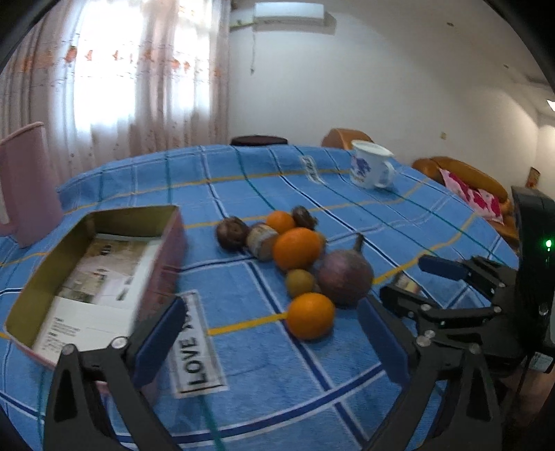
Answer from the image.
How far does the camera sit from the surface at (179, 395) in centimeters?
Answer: The distance between the camera and the surface at (179, 395) comes out to 10.0 cm.
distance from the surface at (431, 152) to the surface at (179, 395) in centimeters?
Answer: As the crow flies, the surface at (431, 152) to the surface at (179, 395) is 320.1 cm.
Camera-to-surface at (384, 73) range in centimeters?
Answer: The distance between the camera and the surface at (384, 73) comes out to 168.2 cm.
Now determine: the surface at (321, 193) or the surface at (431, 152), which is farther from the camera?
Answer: Measured from the camera, the farther of the surface at (321, 193) and the surface at (431, 152) is the surface at (431, 152).
